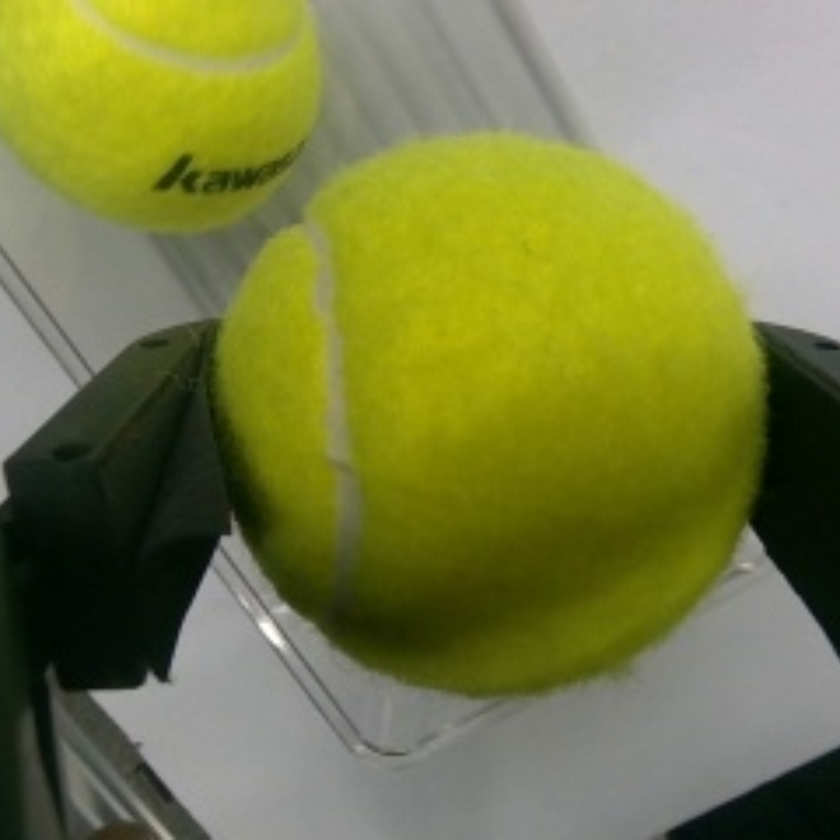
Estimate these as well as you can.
Input: For my lab report, what is the width of the tennis ball at 491,383, in m? Digits only.
Output: 0.065
Input: Camera-to-tennis ball at 491,383 range, in m? Digits only.
Output: 0.075
